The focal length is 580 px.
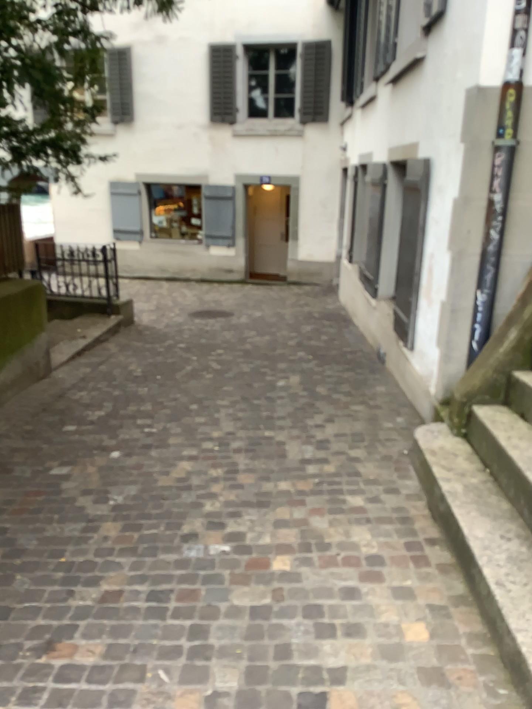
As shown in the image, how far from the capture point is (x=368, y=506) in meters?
2.99

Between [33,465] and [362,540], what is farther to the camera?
[33,465]

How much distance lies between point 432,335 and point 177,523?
2.17 metres

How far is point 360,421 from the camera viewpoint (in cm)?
421

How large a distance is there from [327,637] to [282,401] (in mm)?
2669

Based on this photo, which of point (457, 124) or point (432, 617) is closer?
point (432, 617)

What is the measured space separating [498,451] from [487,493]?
0.80 ft

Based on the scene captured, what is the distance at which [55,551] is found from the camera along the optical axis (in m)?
2.67

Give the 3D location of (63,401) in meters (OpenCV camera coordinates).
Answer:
(-1.67, 0.46, 4.86)

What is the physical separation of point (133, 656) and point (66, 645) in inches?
10.1

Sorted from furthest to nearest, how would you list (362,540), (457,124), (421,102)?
(421,102) → (457,124) → (362,540)

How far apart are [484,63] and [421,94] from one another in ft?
5.18

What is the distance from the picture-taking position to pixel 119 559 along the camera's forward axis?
8.52ft

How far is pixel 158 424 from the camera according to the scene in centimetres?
430

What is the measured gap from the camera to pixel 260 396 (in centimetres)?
486

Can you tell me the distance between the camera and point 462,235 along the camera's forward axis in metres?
3.62

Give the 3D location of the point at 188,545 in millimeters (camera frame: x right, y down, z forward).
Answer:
(-353, 918, 2697)

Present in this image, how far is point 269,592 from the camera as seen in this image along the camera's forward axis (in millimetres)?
2352

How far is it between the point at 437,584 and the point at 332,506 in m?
0.75

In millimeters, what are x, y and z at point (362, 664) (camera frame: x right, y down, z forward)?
(329, 1066, 1959)

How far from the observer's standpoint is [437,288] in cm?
400

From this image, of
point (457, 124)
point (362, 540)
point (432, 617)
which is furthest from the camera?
point (457, 124)
